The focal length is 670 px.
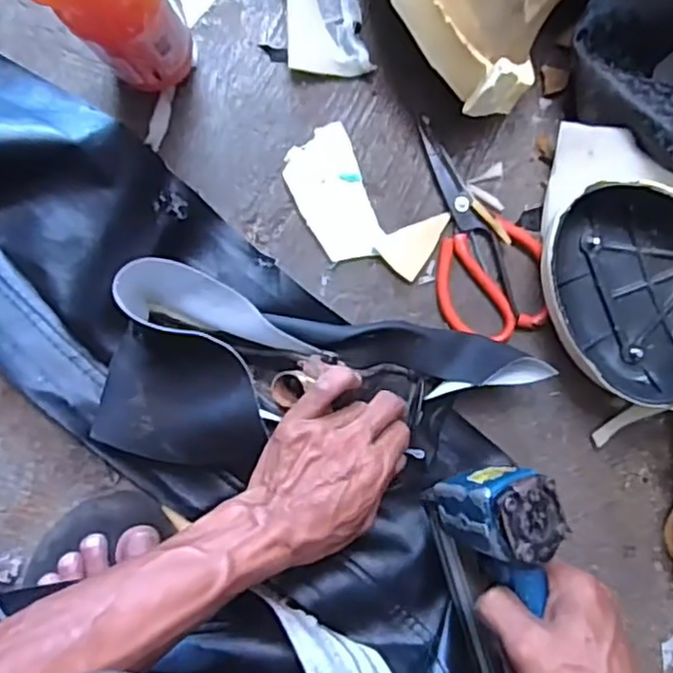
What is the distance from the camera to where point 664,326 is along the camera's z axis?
20.64 inches

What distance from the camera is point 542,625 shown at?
387 millimetres

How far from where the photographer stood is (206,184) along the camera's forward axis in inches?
21.63

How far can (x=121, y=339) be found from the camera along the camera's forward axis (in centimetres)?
54.0

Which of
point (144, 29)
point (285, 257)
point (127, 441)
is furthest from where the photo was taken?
point (285, 257)

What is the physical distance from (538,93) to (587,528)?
1.244ft

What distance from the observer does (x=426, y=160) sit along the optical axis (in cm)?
55.0

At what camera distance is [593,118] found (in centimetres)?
50.9

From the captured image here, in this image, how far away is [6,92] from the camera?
0.55 meters

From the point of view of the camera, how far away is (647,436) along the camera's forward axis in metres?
0.56

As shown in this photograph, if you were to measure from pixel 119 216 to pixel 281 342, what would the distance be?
0.17 m

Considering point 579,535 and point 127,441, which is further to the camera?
point 579,535

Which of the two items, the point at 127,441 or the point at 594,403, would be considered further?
the point at 594,403

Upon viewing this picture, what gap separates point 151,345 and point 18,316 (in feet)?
0.35

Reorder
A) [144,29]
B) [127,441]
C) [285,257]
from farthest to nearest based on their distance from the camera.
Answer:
[285,257], [127,441], [144,29]

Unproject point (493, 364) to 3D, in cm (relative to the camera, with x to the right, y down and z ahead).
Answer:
(12.6, 2.2, 51.6)

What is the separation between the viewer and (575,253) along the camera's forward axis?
0.53 m

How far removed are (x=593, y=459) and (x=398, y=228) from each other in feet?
0.86

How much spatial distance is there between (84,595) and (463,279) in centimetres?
35.1

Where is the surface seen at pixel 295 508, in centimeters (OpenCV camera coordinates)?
(-2.5, 11.4, 45.1)

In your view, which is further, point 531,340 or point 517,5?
point 531,340

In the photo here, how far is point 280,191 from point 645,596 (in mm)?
476

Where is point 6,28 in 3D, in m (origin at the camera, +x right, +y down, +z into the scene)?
(-0.253, -0.240, 0.543)
